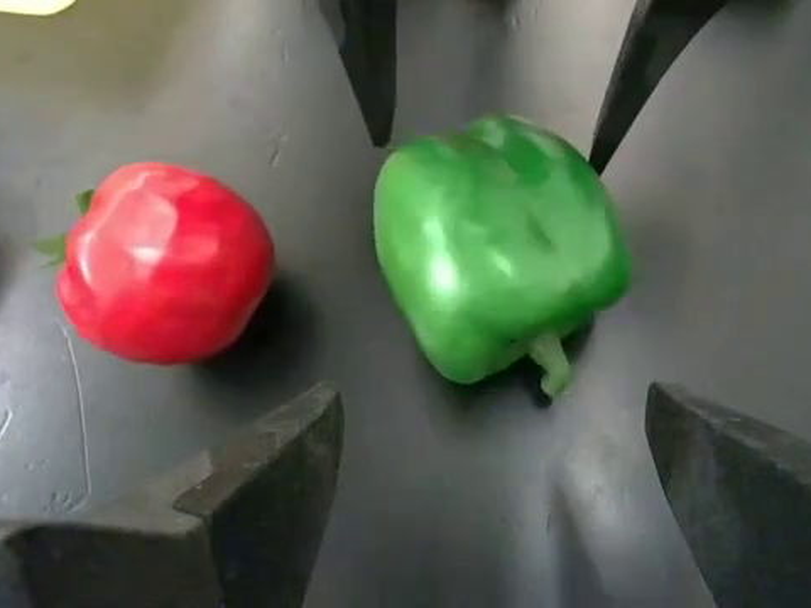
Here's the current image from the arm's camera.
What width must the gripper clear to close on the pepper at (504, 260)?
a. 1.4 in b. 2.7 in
b
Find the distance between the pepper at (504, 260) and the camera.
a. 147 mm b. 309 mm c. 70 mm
a
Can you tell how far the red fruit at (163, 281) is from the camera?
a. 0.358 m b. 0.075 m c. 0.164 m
c
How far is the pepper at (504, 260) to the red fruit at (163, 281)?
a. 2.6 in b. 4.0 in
b
